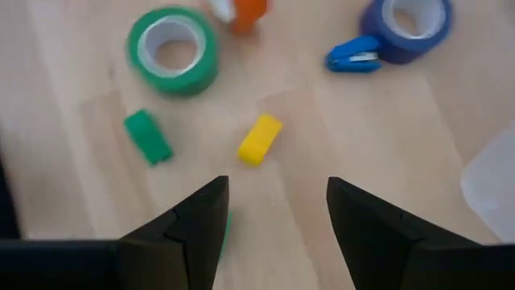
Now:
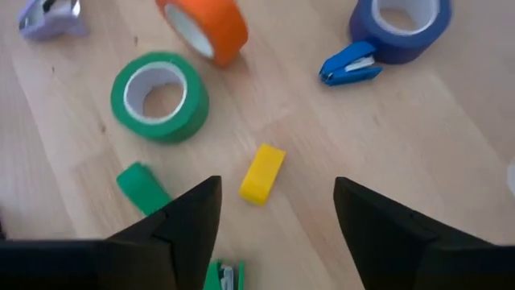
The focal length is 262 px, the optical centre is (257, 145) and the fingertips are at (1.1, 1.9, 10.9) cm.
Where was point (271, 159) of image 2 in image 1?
[269, 129]
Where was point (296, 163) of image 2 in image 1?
[290, 135]
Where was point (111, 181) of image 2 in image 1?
[115, 123]
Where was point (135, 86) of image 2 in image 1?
[152, 36]
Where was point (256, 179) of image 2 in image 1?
[253, 144]
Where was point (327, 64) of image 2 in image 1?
[335, 51]
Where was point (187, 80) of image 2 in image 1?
[204, 40]
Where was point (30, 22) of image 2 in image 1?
out of view
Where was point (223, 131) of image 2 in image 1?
[228, 94]
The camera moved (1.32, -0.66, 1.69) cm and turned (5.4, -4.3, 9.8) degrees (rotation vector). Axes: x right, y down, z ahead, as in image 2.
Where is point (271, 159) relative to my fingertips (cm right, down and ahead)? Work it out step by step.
Same point in image 1: (269, 129)
Lens distortion: small
Without the rotation = (269, 129) rotated by (-5.4, 4.3, -9.8) degrees = (288, 150)
Disparity in x = 288 - 271 = 17 px
Pixels from centre = 288 - 257 = 31 px
Depth = (focal length · move right - pixels from centre · move ahead) / disparity = (262 · 1.32 - 31 · 1.69) / 17 = (345.84 - 52.39) / 17 = 293.45 / 17 = 17.3 cm
Right of the camera = (x - centre x) · depth / focal length = (271 - 257) · 17.3 / 262 = 0.9 cm
Down from the camera = (y - centre y) · depth / focal length = (159 - 145) · 17.3 / 262 = 0.9 cm
Offset = (right, down, depth) - fingertips = (0.9, 0.9, 17.3) - (1.1, 1.9, 10.9) = (-0.2, -1.0, 6.4) cm
Between the fingers? no
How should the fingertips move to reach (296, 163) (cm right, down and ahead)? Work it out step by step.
Same point in image 1: (290, 135)
Lens distortion: small
Without the rotation = (290, 135) rotated by (-5.4, 4.3, -9.8) degrees = (310, 152)
Disparity in x = 310 - 296 = 14 px
Pixels from centre = 310 - 257 = 53 px
Depth = (focal length · move right - pixels from centre · move ahead) / disparity = (262 · 1.32 - 53 · 1.69) / 14 = (345.84 - 89.57) / 14 = 256.27 / 14 = 18.3 cm
Right of the camera = (x - centre x) · depth / focal length = (296 - 257) · 18.3 / 262 = 2.7 cm
Down from the camera = (y - centre y) · depth / focal length = (163 - 145) · 18.3 / 262 = 1.3 cm
Offset = (right, down, depth) - fingertips = (2.7, 1.3, 18.3) - (1.1, 1.9, 10.9) = (1.6, -0.6, 7.4) cm
Between the fingers? no
